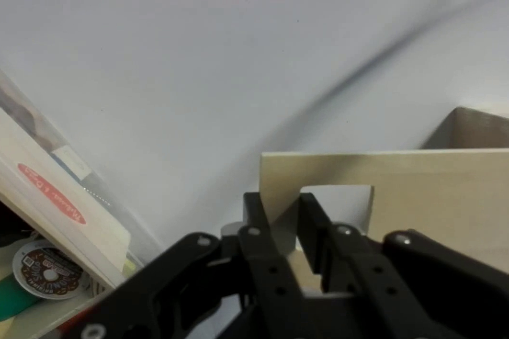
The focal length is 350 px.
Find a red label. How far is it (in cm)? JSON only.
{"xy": [53, 193], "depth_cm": 22.5}
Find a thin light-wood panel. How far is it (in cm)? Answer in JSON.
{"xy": [441, 186], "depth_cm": 16.2}
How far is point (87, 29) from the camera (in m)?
0.26
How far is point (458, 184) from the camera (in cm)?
16.1
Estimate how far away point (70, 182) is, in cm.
24.9
